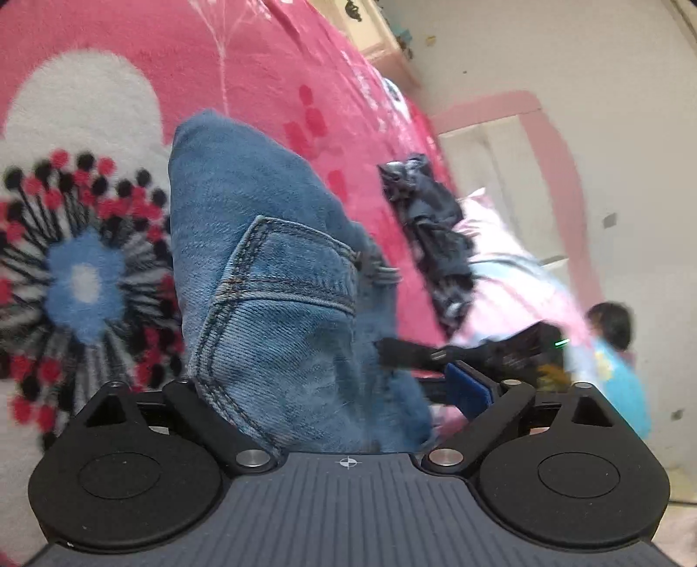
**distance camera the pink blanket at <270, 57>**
276 mm

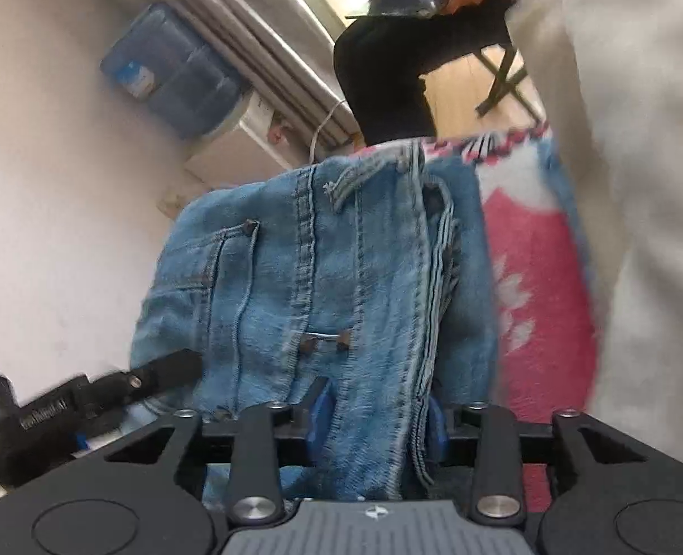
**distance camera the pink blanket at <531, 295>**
224 mm

